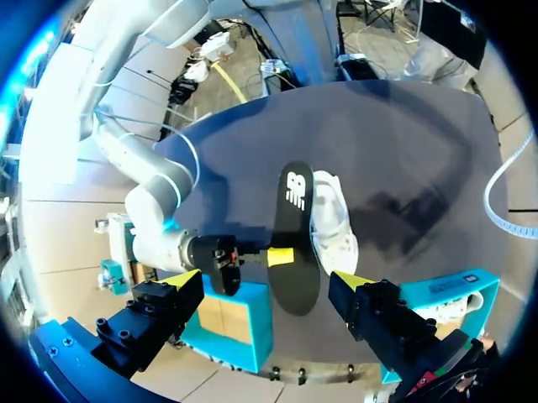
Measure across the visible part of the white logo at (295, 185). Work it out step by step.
Real span ≈ 4.8 cm
Edges: (295, 204), (296, 174)
Span in the image = √((296 − 295)² + (204 − 174)²) = 30 px
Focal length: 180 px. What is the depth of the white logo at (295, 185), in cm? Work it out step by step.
Depth = focal length × real span / span in the image = 180 × 4.8 / 30 = 28.8 cm
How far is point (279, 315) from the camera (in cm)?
51.3
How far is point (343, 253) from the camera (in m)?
0.36
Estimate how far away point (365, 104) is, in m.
0.42
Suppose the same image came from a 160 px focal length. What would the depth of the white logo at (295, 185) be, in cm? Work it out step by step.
Depth = focal length × real span / span in the image = 160 × 4.8 / 30 = 25.6 cm
